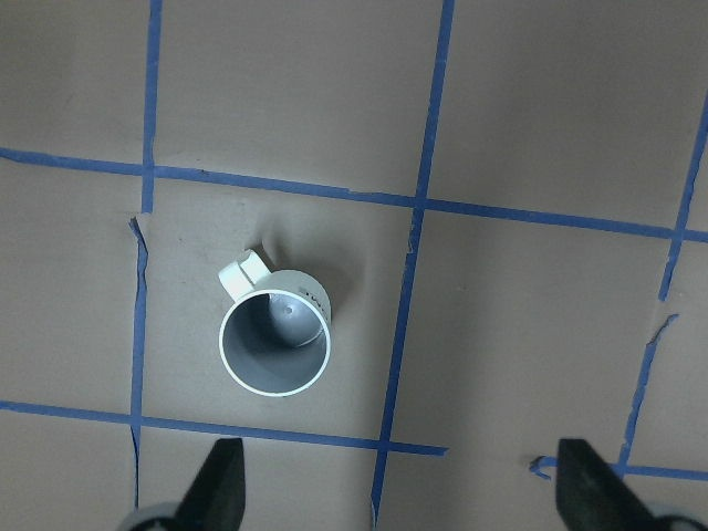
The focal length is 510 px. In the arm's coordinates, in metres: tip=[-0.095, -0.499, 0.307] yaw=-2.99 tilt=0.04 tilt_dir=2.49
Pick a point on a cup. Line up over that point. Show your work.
Cup: pixel (273, 334)
Where the gripper would land: (362, 280)
Error right in the image ~ -0.084 m
Error up in the image ~ -0.049 m
Image right, in the arm's axes = (cos(yaw), sin(yaw)) = (cos(-2.99), sin(-2.99)) = (-0.989, -0.151)
Image up, in the arm's axes = (-sin(yaw), cos(yaw)) = (0.151, -0.989)
Move = error right * image right + error up * image up = -0.084 * (-0.989, -0.151) + (-0.049) * (0.151, -0.989) = (0.076, 0.061) m
Goal = tip + move = (-0.095, -0.499) + (0.076, 0.061) = (-0.019, -0.438) m
Length of the move = sqrt(0.076**2 + 0.061**2) = 0.097 m
Lined up before moving (within 0.02 m)? 0.097 >= 0.02, so no
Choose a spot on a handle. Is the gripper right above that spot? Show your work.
Handle: pixel (239, 276)
Where the gripper would land: (362, 280)
Error right in the image ~ -0.103 m
Error up in the image ~ 0.016 m
Image right, in the arm's axes = (cos(yaw), sin(yaw)) = (cos(-2.99), sin(-2.99)) = (-0.989, -0.151)
Image up, in the arm's axes = (-sin(yaw), cos(yaw)) = (0.151, -0.989)
Move = error right * image right + error up * image up = -0.103 * (-0.989, -0.151) + 0.016 * (0.151, -0.989) = (0.104, 0.000) m
Goal = tip + move = (-0.095, -0.499) + (0.104, 0.000) = (0.009, -0.499) m
Length of the move = sqrt(0.104**2 + 0.000**2) = 0.104 m
Lined up (within 0.02 m)? 0.104 >= 0.02, so no
